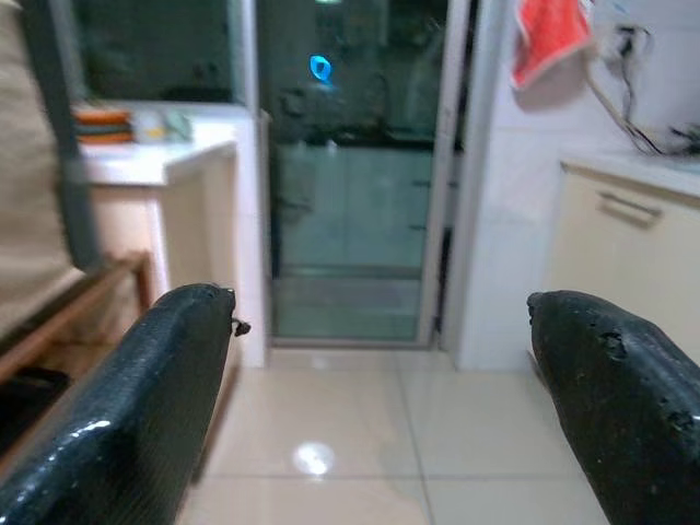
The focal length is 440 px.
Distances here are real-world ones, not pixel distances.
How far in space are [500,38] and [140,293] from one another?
3.387 feet

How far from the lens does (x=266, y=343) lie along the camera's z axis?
4.654 ft

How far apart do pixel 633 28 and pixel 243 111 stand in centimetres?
100.2

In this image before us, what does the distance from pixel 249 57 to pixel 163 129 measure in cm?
31.6

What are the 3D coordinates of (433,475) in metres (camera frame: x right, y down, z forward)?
(0.197, 0.510, 1.042)

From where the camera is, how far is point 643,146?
115.1 cm

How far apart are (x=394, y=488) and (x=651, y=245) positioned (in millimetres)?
764

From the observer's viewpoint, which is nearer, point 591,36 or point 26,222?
point 26,222

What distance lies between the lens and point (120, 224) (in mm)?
804

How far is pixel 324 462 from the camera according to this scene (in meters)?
1.07

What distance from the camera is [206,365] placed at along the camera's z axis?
8.4 cm

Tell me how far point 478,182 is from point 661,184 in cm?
46.4

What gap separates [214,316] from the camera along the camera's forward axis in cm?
8.8

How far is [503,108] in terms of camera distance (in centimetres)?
115.4

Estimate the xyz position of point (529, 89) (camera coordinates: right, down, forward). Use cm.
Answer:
(46.1, -43.4, 113.3)

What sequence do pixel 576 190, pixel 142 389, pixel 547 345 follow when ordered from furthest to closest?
pixel 576 190
pixel 547 345
pixel 142 389

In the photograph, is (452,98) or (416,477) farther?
(452,98)

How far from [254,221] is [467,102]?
0.70 meters

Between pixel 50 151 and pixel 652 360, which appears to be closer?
pixel 652 360

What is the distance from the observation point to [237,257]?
1.30 meters

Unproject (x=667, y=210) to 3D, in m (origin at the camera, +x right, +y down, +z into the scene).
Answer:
(0.634, -0.096, 0.882)

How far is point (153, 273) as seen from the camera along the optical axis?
826 millimetres

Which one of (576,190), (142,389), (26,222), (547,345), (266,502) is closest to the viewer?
(142,389)
